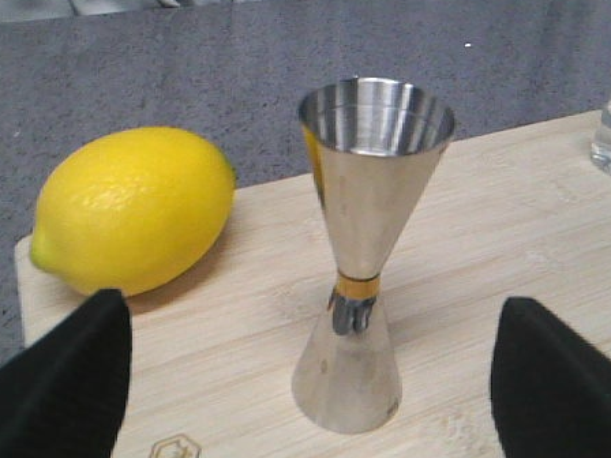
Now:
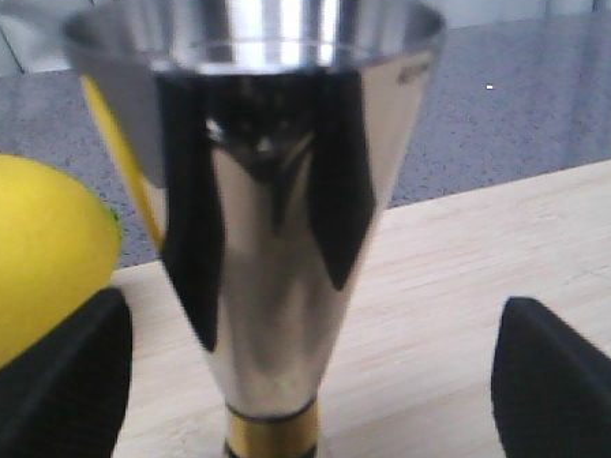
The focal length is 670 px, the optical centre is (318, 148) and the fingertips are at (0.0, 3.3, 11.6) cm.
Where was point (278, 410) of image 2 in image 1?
[362, 275]
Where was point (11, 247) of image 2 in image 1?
[194, 187]
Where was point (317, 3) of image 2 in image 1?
[400, 91]
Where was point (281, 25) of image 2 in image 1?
[381, 98]
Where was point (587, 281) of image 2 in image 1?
[521, 210]
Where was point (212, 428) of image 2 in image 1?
[296, 291]
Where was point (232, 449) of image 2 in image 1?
[337, 293]
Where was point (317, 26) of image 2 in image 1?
[399, 101]
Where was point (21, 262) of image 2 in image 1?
[198, 195]
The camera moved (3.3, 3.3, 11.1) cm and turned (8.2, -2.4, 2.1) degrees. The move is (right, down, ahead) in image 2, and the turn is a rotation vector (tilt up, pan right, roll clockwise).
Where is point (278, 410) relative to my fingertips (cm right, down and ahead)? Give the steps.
Match in image 1: (362, 275)
Lens distortion: small
Corrected for the turn = (362, 275) rotated by (-8.2, 2.4, -2.1) degrees = (399, 376)
Disparity in x = 399 − 278 = 121 px
Pixels from centre = 399 − 318 = 81 px
Depth = (focal length × move right − pixels from centre × move ahead) ÷ disparity = (670 × 3.3 − 81 × 11.1) ÷ 121 = (2211 − 899.1) ÷ 121 = 1311.9 ÷ 121 = 10.8 cm
Right of the camera = (x − centre x) × depth ÷ focal length = (278 − 318) × 10.8 ÷ 670 = -0.6 cm
Down from the camera = (y − centre y) × depth ÷ focal length = (410 − 148) × 10.8 ÷ 670 = 4.2 cm
From the fingertips = (right, down, depth) − fingertips = (-0.6, 4.2, 10.8) − (0.0, 3.3, 11.6) = (-0.6, 0.9, -0.8) cm
Between the fingers? yes
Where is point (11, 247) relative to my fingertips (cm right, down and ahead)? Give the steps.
Match in image 1: (194, 187)
Lens distortion: small
Corrected for the turn = (194, 187) rotated by (-8.2, 2.4, -2.1) degrees = (224, 288)
Disparity in x = 224 − 11 = 213 px
Pixels from centre = 224 − 318 = -94 px
Depth = (focal length × move right − pixels from centre × move ahead) ÷ disparity = (670 × 3.3 − (-94) × 11.1) ÷ 213 = (2211 − (-1043.4)) ÷ 213 = 3254.4 ÷ 213 = 15.3 cm
Right of the camera = (x − centre x) × depth ÷ focal length = (11 − 318) × 15.3 ÷ 670 = -7.0 cm
Down from the camera = (y − centre y) × depth ÷ focal length = (247 − 148) × 15.3 ÷ 670 = 2.3 cm
From the fingertips = (right, down, depth) − fingertips = (-7.0, 2.3, 15.3) − (0.0, 3.3, 11.6) = (-7.0, -1.0, 3.7) cm
Between the fingers? no
